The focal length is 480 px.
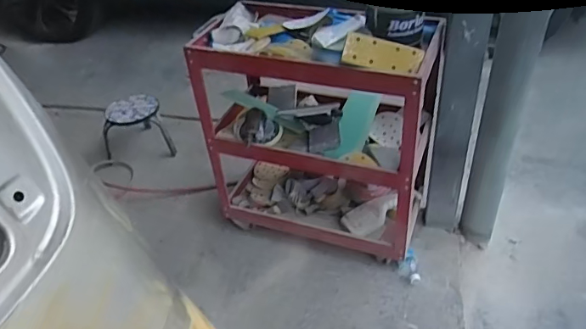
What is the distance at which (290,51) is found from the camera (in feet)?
4.081

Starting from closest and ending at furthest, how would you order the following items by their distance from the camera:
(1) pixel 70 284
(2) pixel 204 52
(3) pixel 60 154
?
(1) pixel 70 284 < (3) pixel 60 154 < (2) pixel 204 52

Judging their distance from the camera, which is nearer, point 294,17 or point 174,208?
point 294,17

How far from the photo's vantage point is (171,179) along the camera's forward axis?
7.002ft

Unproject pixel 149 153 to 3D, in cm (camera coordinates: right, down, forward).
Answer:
(-63.9, -5.1, 213.8)

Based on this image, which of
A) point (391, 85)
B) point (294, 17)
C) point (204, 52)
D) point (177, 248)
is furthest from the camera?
point (177, 248)

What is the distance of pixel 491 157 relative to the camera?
147.9 centimetres

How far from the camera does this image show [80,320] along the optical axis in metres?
0.359

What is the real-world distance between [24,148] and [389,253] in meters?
1.275

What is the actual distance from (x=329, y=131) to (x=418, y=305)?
609 mm

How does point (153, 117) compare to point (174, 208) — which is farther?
point (153, 117)

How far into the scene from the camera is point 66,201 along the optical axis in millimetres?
381

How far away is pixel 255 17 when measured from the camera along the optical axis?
1.481 metres

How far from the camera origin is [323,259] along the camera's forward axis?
1.639m

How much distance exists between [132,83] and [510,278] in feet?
7.313

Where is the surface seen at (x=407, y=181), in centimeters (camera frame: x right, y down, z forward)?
(30.9, 4.7, 129.7)

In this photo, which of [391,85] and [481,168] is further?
[481,168]

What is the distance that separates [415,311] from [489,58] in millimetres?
785

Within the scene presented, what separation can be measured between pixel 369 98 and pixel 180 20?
1.670 m

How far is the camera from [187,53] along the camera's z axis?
1.311 m

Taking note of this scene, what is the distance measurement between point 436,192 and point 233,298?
2.487 ft

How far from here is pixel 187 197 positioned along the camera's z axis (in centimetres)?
200.5

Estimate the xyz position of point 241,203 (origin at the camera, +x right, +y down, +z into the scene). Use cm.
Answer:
(-18.6, 14.0, 174.0)
